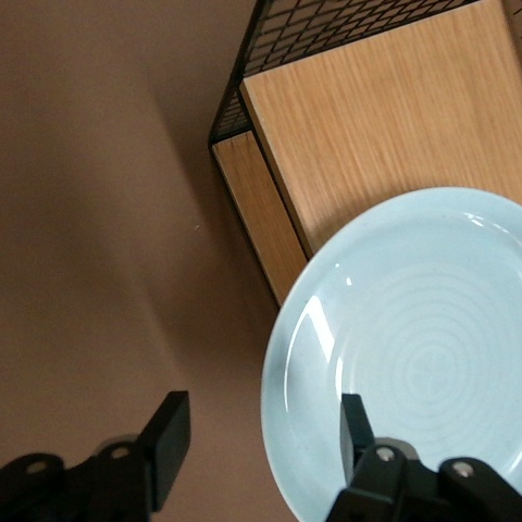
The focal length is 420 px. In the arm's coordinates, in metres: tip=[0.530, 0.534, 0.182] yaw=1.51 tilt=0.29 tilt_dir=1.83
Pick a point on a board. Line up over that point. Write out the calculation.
Board: at (401, 120)
Spot straight below the gripper: (258, 399)
Error right in the image ≈ 0.078 m
Error up in the image ≈ 0.129 m
Image right, in the arm's axes = (cos(yaw), sin(yaw)) = (cos(1.51), sin(1.51)) = (0.061, 0.998)
Image up, in the arm's axes = (-sin(yaw), cos(yaw)) = (-0.998, 0.061)
Move = error right · image right + error up · image up = 0.078 · (0.061, 0.998) + 0.129 · (-0.998, 0.061) = (-0.124, 0.086) m
New position = tip + move = (0.530, 0.534) + (-0.124, 0.086) = (0.406, 0.620) m
Distance to move = √((-0.124)² + 0.086²) = 0.151 m
Lined up to begin with (within 0.02 m)? 0.151 ≥ 0.02, so no
